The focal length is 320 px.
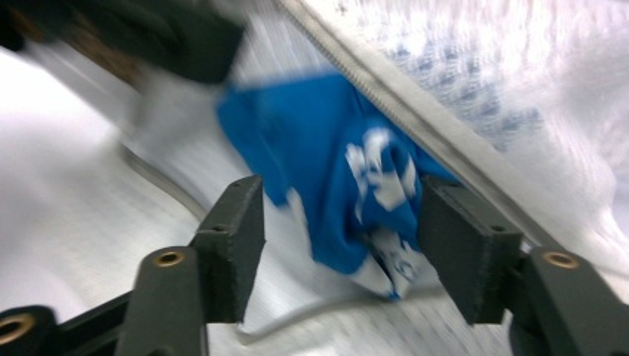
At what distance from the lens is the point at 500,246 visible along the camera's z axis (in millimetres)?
70

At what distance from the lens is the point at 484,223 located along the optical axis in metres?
0.07

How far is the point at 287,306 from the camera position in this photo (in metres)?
0.14

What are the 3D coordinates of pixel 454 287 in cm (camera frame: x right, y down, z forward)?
(3.6, 2.8, 8.2)

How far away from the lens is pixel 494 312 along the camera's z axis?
0.07 m

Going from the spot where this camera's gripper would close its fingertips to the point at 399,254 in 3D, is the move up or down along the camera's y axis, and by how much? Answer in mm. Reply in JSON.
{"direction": "down", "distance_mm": 25}

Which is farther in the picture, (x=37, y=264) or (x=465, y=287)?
(x=37, y=264)

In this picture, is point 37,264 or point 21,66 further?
point 21,66

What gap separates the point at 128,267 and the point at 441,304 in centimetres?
14.4

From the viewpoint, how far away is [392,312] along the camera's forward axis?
14.1 centimetres

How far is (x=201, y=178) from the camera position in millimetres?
193

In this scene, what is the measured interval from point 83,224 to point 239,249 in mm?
145

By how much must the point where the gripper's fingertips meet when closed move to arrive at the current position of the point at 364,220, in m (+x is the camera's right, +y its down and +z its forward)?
(0.012, 0.011, 0.024)

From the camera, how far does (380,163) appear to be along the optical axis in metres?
0.13

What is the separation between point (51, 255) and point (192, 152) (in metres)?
0.09

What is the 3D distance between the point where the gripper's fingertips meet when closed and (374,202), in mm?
24

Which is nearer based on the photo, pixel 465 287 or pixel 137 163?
pixel 465 287

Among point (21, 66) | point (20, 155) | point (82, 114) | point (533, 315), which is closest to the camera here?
point (533, 315)

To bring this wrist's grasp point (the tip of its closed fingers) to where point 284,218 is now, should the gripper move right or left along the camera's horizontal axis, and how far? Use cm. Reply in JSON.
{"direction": "left", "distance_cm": 2.4}

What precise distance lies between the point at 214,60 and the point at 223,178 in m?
0.10

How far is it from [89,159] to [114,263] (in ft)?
0.30

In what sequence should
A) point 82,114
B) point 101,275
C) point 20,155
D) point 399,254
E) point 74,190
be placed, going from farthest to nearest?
point 82,114 > point 20,155 > point 74,190 > point 101,275 > point 399,254

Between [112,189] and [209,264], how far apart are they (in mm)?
155

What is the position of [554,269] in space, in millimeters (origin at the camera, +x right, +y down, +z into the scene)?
(47, 18, 63)

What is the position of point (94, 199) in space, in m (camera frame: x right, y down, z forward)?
(-0.127, 0.013, 0.185)

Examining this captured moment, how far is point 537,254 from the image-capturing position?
2.64 inches

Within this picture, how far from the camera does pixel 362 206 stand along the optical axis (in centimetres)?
13.4
